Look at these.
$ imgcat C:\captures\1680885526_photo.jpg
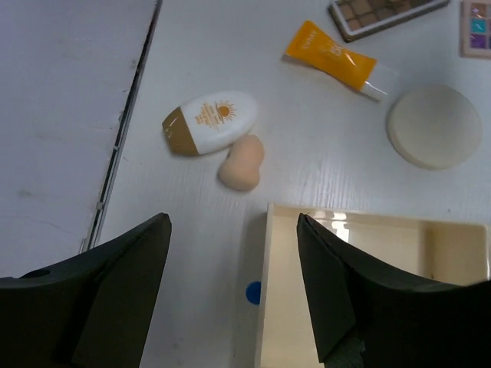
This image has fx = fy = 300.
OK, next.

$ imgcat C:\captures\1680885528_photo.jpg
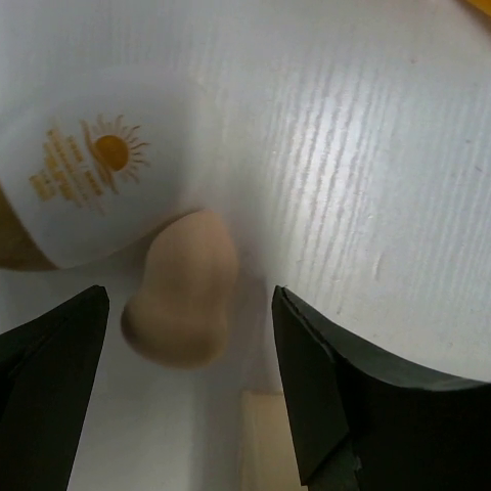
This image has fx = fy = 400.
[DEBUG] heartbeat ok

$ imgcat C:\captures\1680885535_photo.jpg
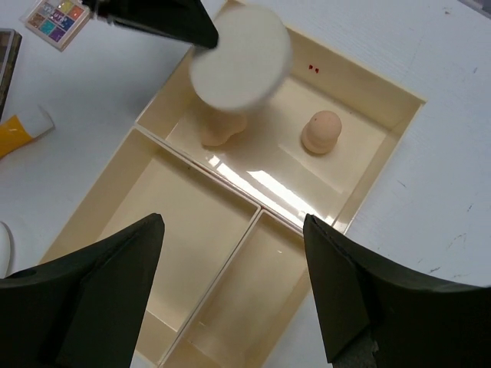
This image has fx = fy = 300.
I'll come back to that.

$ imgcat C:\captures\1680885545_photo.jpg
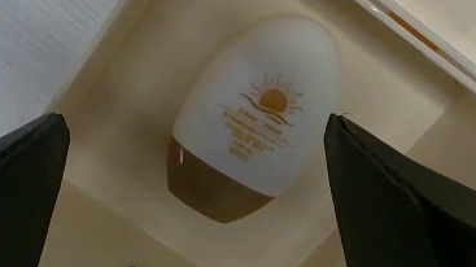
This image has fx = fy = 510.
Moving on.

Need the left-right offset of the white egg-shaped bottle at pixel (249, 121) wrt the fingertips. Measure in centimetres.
2.0 right

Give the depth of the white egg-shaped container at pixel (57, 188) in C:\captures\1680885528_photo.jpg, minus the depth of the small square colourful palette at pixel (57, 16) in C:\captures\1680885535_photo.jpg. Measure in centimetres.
-26.4

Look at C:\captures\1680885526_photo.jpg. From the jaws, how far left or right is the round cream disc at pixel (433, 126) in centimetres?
19.8 right

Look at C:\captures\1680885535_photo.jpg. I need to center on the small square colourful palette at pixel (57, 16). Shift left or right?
left

